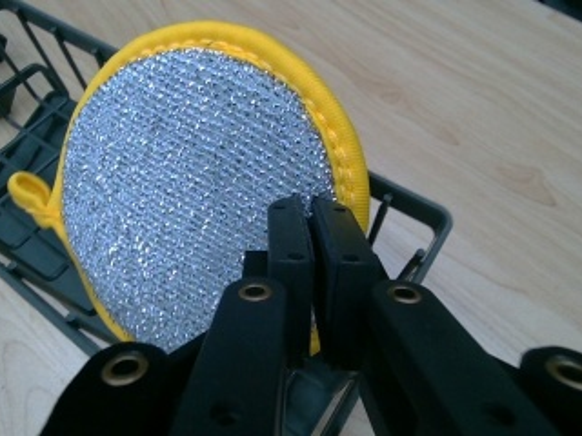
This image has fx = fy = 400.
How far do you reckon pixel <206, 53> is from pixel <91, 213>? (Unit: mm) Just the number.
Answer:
70
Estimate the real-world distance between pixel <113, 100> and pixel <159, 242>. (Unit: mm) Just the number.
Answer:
47
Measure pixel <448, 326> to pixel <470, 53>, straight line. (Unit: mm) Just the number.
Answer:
309
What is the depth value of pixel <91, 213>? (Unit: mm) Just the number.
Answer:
140
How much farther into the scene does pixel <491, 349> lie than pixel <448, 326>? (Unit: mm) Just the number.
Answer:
135
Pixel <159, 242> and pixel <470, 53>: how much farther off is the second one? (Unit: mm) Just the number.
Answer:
184
